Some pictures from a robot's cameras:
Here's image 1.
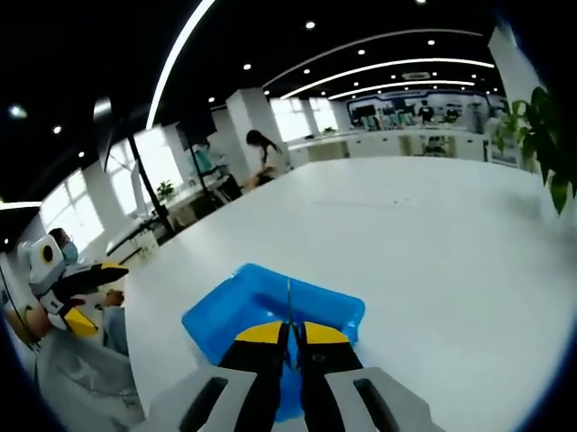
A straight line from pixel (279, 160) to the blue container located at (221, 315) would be 2.26 m long.
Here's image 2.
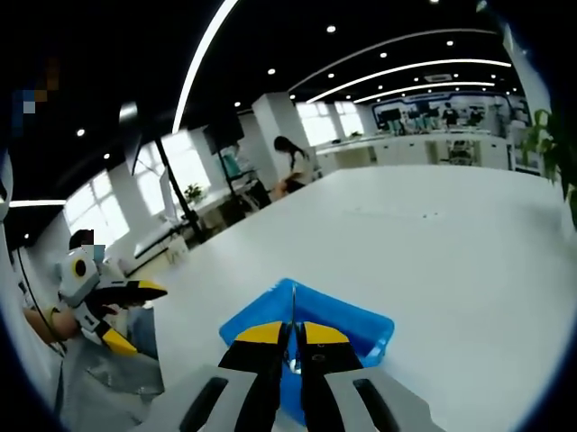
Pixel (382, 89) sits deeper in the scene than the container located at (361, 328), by 3.94 m.
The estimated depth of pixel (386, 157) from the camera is 2.28 m.
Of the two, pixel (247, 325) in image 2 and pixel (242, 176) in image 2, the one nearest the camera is pixel (247, 325) in image 2.
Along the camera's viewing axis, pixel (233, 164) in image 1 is 4.26 m out.
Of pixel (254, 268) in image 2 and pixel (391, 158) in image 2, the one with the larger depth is pixel (391, 158) in image 2.
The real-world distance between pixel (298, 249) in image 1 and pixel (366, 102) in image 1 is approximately 6.03 m.
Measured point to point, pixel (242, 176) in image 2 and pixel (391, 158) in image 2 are 1.97 m apart.
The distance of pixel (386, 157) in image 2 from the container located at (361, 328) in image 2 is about 2.71 m.
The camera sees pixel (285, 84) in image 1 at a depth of 3.78 m.
